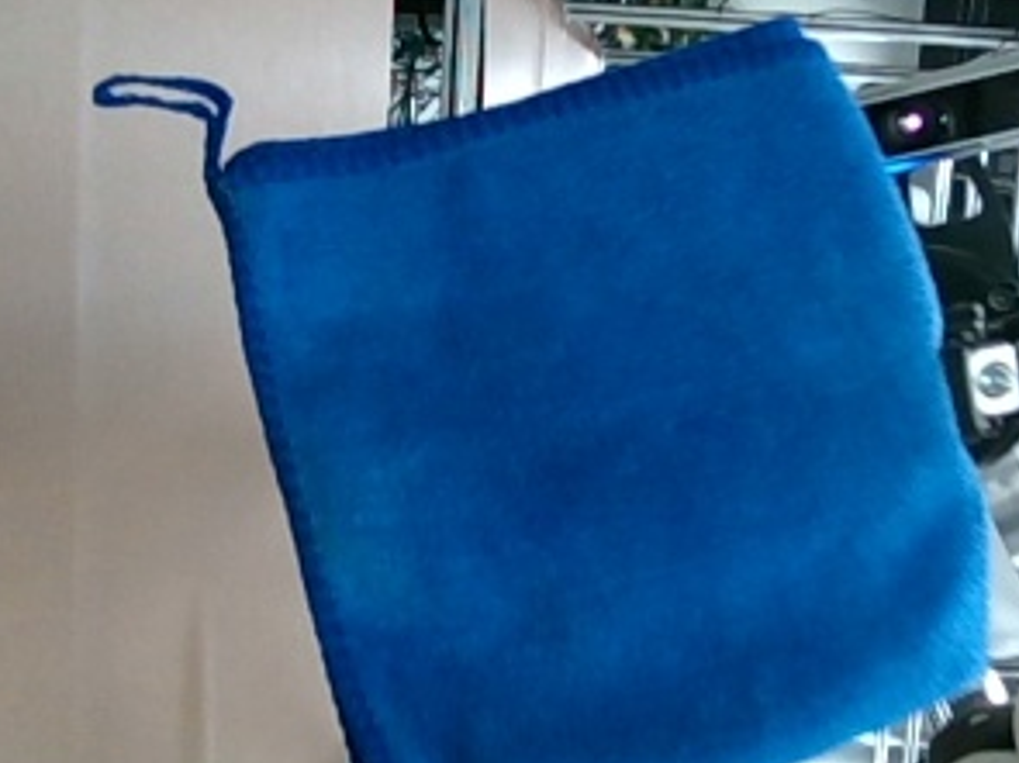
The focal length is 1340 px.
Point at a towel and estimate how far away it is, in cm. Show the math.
Pixel: (602, 433)
Edges: (279, 485), (920, 247)
Span in pixels = sqrt((920 - 279)^2 + (485 - 247)^2) = 684 px
Actual span ≈ 15.0 cm
Distance = focal length * actual span / span in pixels = 1340 * 15.0 / 684 = 29.4 cm
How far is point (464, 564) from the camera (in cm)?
29.4
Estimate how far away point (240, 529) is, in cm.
113.5
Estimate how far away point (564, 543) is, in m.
0.29
